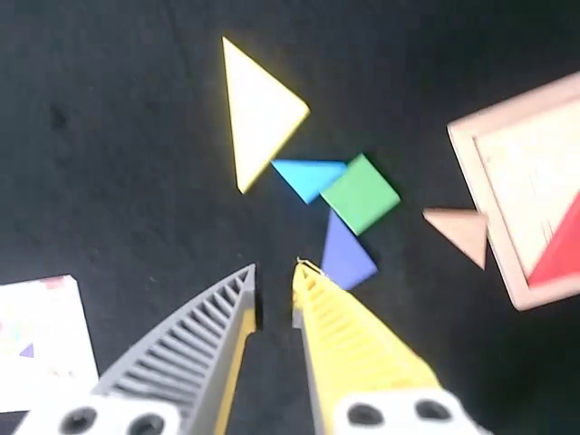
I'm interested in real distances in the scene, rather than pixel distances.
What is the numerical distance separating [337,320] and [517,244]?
7.55 inches

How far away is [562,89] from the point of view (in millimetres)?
232

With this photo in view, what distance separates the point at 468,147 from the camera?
9.53 inches

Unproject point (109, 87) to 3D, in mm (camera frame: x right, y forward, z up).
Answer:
(-115, 279, 84)

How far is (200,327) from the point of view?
9.9 cm

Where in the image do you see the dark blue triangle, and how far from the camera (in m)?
[346, 255], 0.258 m

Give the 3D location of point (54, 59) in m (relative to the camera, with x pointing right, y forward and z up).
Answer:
(-0.154, 0.283, 0.105)

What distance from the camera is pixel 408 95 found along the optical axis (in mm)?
250

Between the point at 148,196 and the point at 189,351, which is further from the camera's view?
the point at 148,196

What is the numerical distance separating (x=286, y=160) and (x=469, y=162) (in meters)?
0.110

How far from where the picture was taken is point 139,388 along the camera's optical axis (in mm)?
80

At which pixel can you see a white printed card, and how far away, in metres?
(41, 340), 0.314 metres

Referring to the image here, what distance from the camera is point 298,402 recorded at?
288 mm

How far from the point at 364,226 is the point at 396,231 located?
0.066ft

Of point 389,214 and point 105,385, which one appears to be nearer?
point 105,385

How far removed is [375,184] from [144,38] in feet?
0.581

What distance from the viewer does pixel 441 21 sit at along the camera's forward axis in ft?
0.791

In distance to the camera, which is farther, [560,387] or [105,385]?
[560,387]

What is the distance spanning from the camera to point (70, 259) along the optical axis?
0.987ft
